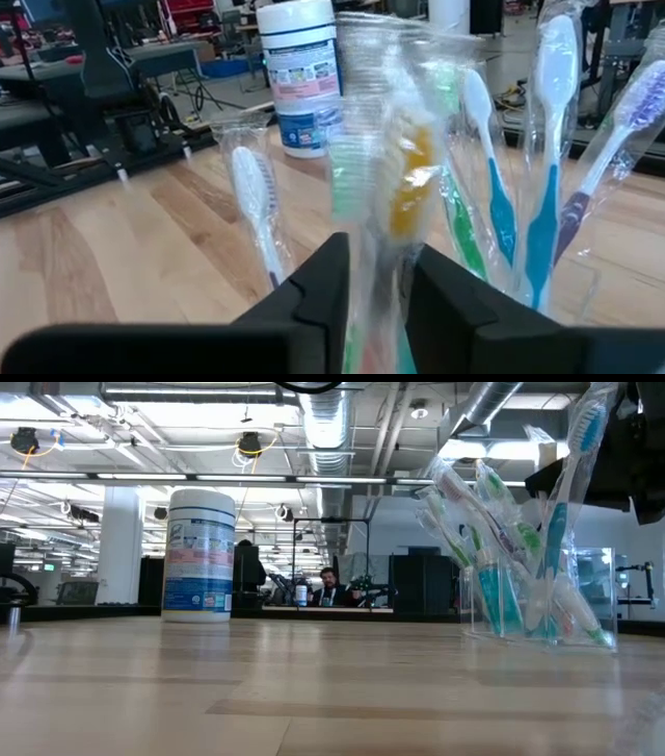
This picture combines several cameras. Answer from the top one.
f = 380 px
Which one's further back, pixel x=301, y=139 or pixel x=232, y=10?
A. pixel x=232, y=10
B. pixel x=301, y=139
A.
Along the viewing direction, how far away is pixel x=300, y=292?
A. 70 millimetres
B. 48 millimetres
A.
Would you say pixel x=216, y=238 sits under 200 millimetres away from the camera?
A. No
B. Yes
A.
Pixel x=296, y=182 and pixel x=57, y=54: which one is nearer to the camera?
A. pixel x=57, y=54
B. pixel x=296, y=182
B.
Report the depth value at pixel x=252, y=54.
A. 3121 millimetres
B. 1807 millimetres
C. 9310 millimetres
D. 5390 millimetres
D.
